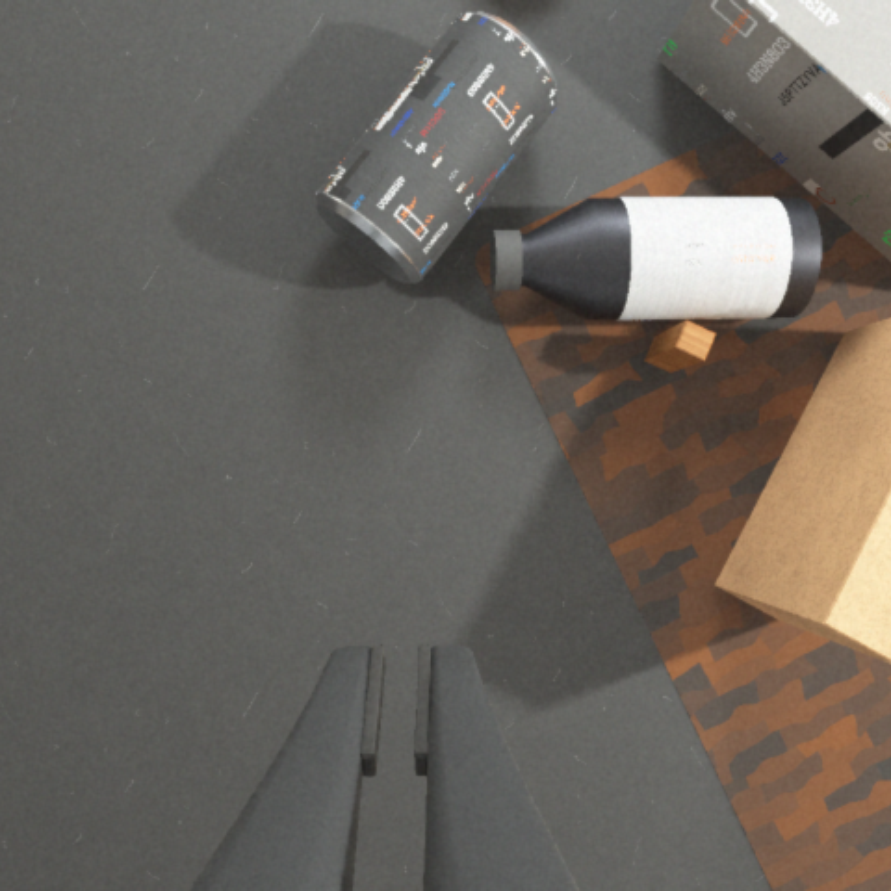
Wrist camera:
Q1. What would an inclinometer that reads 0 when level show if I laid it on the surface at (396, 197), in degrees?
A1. 8

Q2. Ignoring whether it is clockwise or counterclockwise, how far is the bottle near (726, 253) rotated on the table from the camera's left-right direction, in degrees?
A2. 2

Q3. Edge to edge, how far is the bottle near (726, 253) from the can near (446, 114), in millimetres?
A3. 13

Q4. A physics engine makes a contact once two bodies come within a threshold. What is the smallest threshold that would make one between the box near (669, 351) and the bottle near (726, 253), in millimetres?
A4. 5

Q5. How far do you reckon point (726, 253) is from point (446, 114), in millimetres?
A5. 149

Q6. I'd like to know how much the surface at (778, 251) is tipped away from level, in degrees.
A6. 7

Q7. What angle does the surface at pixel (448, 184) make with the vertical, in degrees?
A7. 55

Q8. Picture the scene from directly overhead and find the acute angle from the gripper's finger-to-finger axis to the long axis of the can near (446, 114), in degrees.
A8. 52

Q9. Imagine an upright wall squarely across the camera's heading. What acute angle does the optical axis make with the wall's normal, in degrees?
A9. 86

